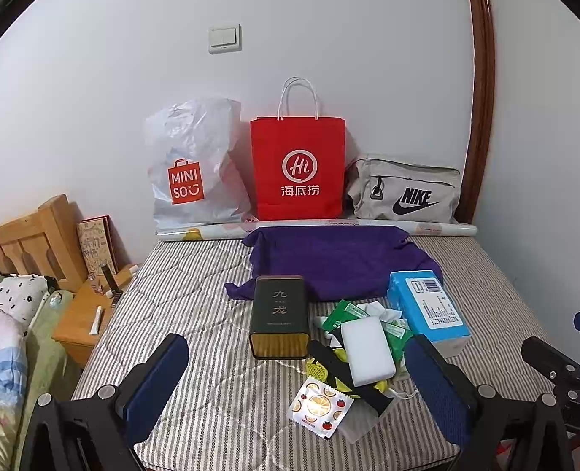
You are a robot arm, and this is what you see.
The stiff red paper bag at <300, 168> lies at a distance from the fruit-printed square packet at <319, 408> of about 0.525 m.
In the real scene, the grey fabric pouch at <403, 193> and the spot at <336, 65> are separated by 0.400 m, point to point.
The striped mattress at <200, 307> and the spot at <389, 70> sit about 0.777 m from each other.
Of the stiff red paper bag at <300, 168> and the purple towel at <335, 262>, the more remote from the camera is the stiff red paper bag.
